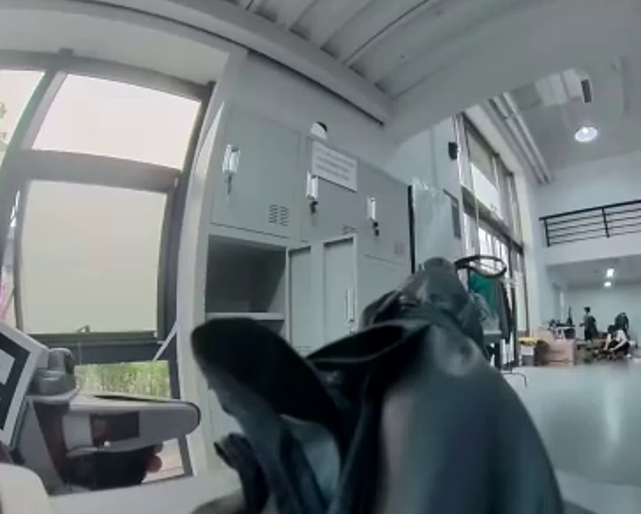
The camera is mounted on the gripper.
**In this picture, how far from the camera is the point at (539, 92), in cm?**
343.0

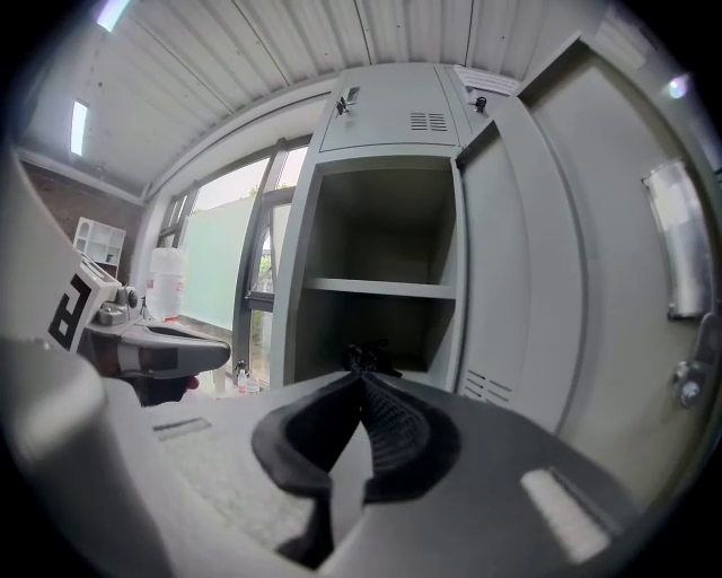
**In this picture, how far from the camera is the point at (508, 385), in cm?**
11.9

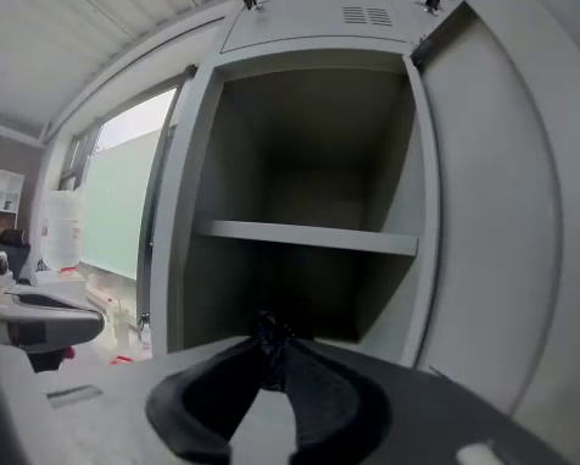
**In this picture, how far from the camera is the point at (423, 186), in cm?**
18.0

